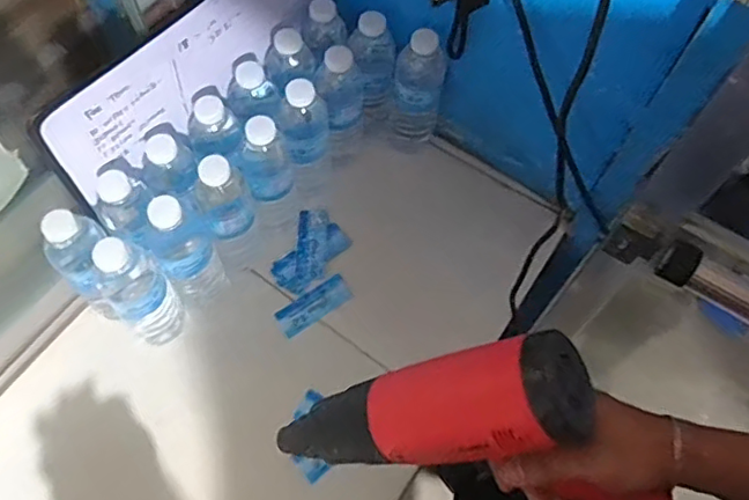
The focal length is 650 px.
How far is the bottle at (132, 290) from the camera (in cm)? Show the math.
Edge pixels: (99, 240), (173, 339)
Real size ≈ 13.1 cm
Apparent size = √((173 − 99)² + (339 − 240)²) = 124 px
Distance = focal length × real size ÷ apparent size = 650 × 13.1 ÷ 124 = 68.7 cm
